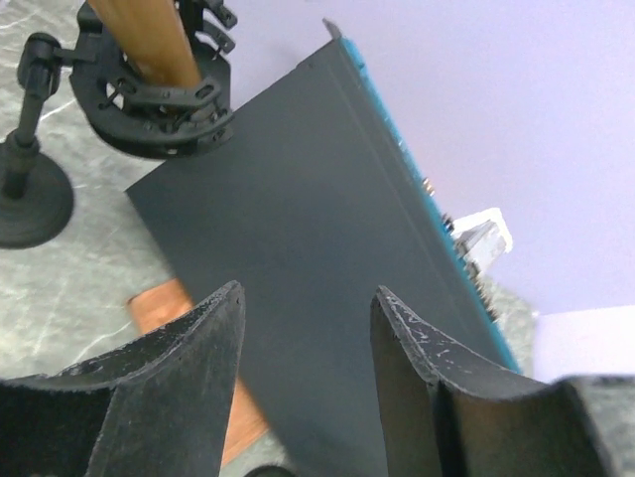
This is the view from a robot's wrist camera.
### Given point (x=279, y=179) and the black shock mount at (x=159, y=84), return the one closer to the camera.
black shock mount at (x=159, y=84)

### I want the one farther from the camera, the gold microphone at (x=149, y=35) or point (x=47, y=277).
point (x=47, y=277)

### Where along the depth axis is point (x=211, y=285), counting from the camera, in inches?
19.0

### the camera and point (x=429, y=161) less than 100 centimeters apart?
yes

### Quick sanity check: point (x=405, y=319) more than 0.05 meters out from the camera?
yes

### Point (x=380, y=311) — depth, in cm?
12.0

